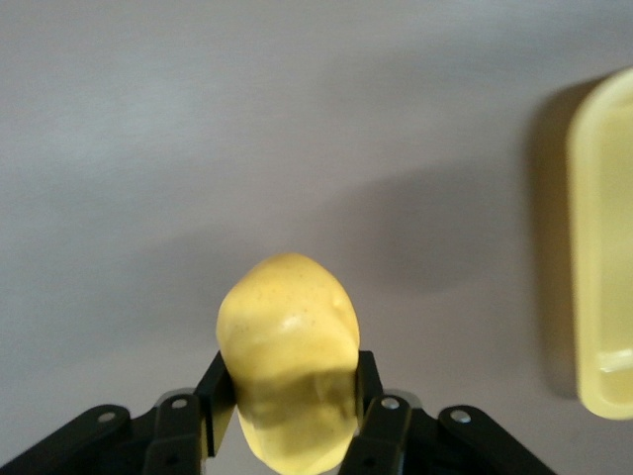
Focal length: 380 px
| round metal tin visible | no |
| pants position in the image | pants not visible |
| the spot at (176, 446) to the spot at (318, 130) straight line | 8.2 inches |
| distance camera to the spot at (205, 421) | 4.7 inches |
